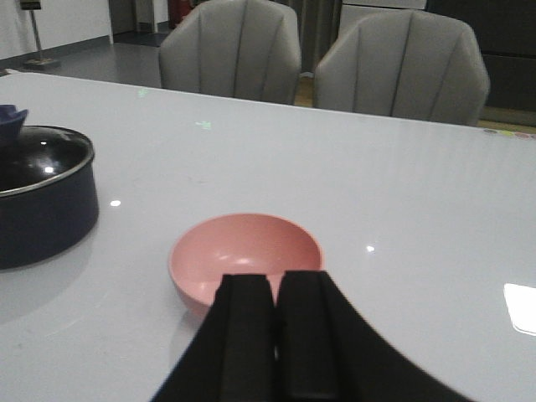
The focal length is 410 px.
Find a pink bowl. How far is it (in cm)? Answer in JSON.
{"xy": [239, 243], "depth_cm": 42.4}
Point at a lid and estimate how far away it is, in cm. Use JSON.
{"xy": [43, 155], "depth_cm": 43.9}
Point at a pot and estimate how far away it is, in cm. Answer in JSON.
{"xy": [48, 205], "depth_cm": 40.5}
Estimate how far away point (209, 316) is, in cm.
10.0
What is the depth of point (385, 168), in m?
0.66
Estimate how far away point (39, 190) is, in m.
0.39
